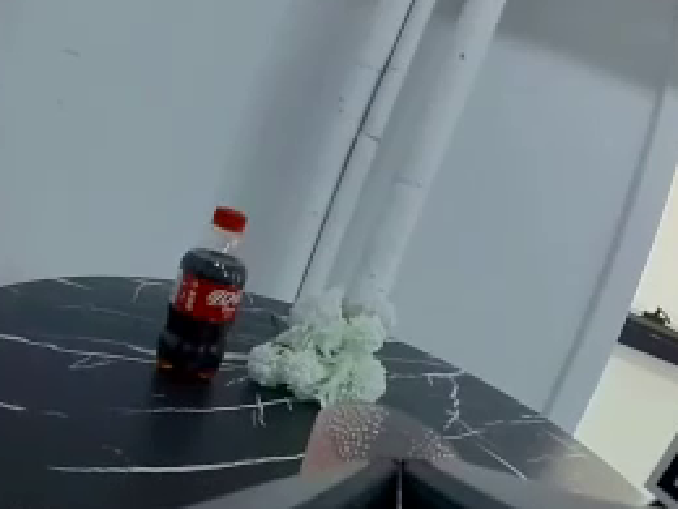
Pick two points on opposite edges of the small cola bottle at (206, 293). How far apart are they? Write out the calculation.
Real size ~ 5.7 cm
Edges: (176, 285), (238, 303)
Apparent size = sqrt((238 - 176)**2 + (303 - 285)**2) = 65 px
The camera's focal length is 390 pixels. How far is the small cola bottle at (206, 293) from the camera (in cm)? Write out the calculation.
Distance = focal length * real size / apparent size = 390 * 5.7 / 65 = 34.2 cm
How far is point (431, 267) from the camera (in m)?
1.010
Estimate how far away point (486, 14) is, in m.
0.777
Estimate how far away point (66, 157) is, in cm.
51.4
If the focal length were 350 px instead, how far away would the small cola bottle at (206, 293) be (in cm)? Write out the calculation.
Distance = focal length * real size / apparent size = 350 * 5.7 / 65 = 30.7 cm
